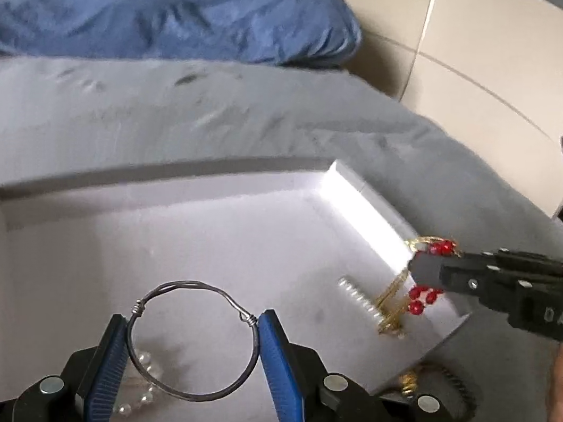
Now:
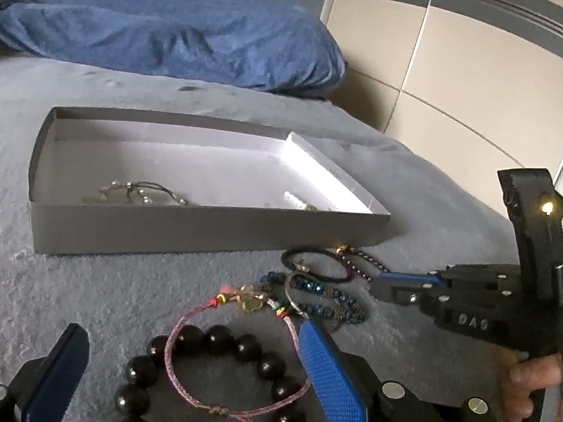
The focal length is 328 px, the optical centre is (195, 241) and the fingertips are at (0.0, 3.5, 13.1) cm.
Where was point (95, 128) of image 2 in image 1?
[58, 203]
